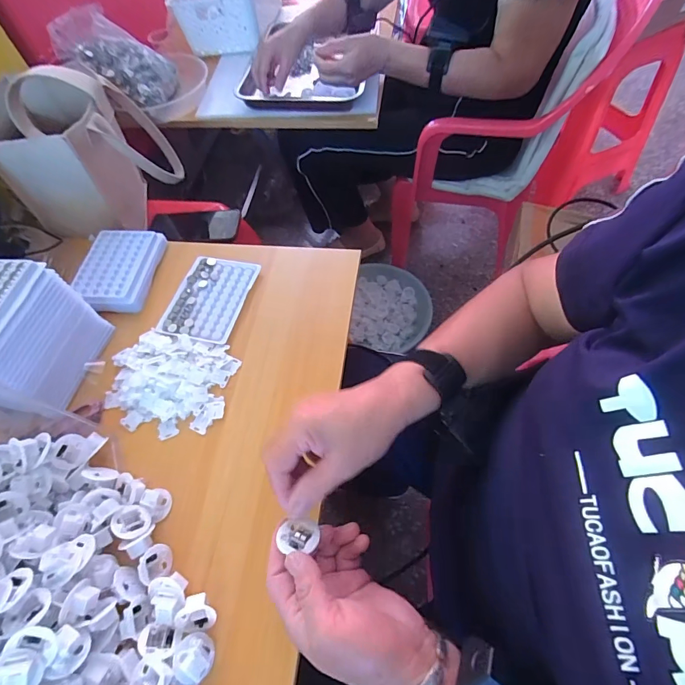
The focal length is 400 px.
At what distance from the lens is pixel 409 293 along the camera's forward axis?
110.6cm

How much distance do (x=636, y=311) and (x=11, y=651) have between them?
1.541 ft

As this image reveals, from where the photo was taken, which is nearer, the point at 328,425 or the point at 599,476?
the point at 599,476

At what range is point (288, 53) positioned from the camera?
2.691ft

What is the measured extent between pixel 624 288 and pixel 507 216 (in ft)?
2.479

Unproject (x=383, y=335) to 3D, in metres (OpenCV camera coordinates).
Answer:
(0.110, -0.018, 1.090)

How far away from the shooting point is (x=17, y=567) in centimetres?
32.7

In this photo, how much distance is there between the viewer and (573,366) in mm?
268

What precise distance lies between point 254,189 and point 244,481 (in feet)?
3.872

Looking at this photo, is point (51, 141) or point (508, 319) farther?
point (51, 141)

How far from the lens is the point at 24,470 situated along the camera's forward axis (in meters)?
0.365

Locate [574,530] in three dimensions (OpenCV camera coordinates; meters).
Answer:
(0.129, 0.104, 0.224)

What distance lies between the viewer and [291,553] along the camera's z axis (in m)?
0.298

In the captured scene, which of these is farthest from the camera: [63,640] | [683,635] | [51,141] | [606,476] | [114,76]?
[114,76]

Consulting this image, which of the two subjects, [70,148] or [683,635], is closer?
[683,635]

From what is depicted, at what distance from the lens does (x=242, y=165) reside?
4.558 ft

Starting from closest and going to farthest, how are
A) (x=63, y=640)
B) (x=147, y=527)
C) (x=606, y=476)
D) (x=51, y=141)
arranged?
(x=606, y=476) → (x=63, y=640) → (x=147, y=527) → (x=51, y=141)

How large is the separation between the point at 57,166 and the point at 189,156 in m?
0.914

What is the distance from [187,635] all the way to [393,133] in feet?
3.027

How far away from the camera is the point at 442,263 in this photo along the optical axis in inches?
48.20

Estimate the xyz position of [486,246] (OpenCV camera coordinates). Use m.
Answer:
(0.454, -0.302, 1.274)

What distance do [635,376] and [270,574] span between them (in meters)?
0.279

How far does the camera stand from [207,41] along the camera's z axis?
0.953 meters
